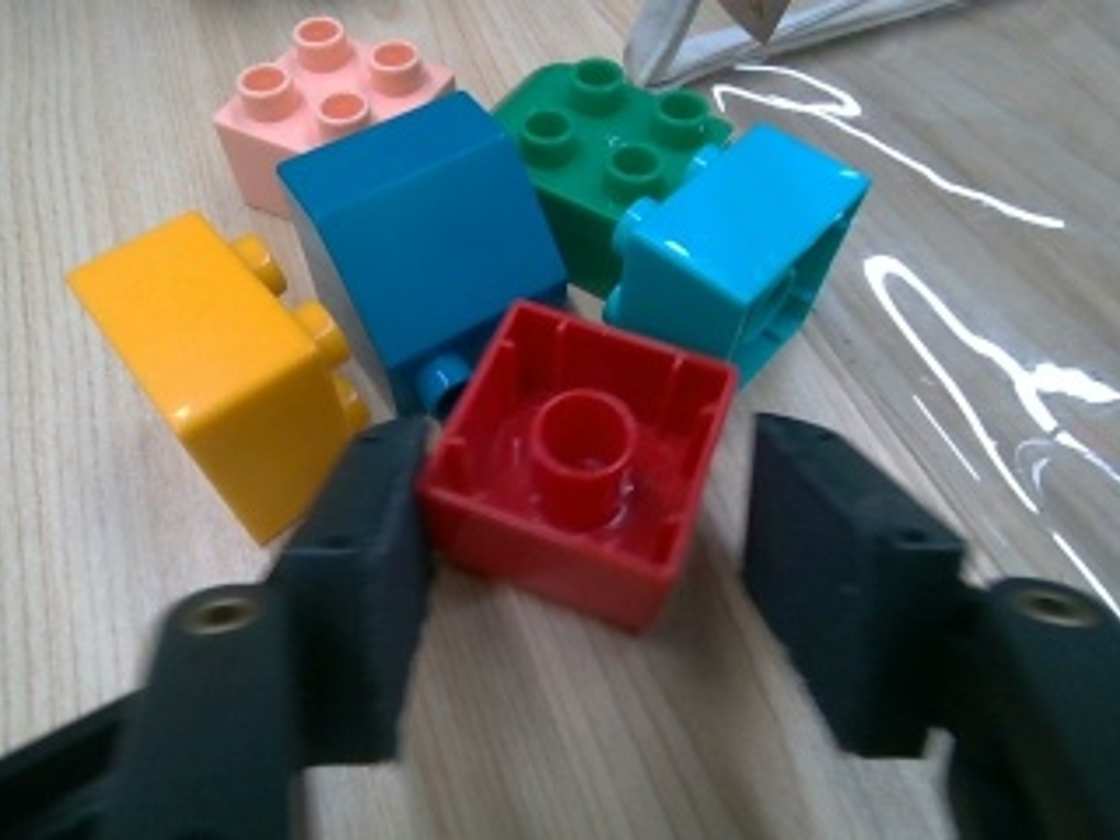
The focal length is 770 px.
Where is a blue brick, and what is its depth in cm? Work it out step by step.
Location: (418, 225)
Opposite edges: (379, 125), (463, 329)
Span in the image = √((463 - 379)² + (329 - 125)²) = 221 px
True span ≈ 3.1 cm
Distance = focal length · true span / span in the image = 770 · 3.1 / 221 = 10.8 cm
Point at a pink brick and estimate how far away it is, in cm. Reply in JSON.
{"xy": [330, 89], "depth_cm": 13.4}
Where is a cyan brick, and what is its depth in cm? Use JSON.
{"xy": [740, 225], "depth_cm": 10.1}
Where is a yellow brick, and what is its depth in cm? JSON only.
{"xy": [215, 358], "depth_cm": 9.0}
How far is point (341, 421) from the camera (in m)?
0.098
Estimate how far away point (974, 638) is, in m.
0.064
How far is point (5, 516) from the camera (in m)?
0.113
